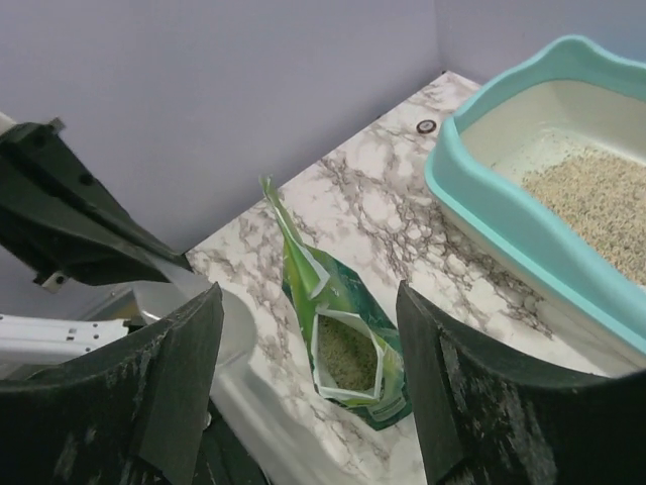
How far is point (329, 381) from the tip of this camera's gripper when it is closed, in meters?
0.233

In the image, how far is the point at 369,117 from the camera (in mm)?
902

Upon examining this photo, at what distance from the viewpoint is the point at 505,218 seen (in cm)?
48.7

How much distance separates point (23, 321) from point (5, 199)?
357 mm

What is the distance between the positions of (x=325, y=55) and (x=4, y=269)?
27.28 inches

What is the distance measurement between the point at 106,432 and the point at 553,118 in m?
0.782

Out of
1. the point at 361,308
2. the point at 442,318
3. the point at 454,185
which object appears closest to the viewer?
the point at 442,318

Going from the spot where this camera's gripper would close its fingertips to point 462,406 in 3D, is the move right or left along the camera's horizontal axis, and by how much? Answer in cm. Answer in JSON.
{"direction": "right", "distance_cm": 3.3}

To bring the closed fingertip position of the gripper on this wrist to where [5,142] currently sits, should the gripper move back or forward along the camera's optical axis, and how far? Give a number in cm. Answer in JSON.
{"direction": "forward", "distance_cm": 7.6}

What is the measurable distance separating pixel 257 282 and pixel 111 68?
15.93 inches

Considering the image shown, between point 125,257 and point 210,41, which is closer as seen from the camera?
point 125,257

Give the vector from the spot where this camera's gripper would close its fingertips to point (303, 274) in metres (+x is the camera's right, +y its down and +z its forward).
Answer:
(-0.013, 0.005, 0.185)

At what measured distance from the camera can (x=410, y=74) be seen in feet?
2.912

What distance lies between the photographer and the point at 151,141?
678 millimetres

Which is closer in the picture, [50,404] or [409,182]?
[50,404]

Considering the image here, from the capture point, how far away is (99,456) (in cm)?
6.7

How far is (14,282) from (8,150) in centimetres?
62.1

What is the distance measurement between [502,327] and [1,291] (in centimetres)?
84.0

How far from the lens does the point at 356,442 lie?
0.514 m

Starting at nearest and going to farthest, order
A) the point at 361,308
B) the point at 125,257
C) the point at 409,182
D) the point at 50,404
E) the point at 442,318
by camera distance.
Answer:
1. the point at 50,404
2. the point at 442,318
3. the point at 125,257
4. the point at 361,308
5. the point at 409,182

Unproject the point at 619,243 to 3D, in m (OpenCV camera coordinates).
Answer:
(0.400, -0.002, 0.534)

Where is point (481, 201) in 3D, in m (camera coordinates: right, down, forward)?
(0.202, -0.055, 0.511)

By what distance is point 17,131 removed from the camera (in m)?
0.234

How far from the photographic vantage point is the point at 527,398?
0.175ft

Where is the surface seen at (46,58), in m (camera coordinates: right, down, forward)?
(-0.381, -0.254, 0.535)

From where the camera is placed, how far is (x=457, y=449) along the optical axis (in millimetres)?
81

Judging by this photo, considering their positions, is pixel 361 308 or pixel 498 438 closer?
pixel 498 438
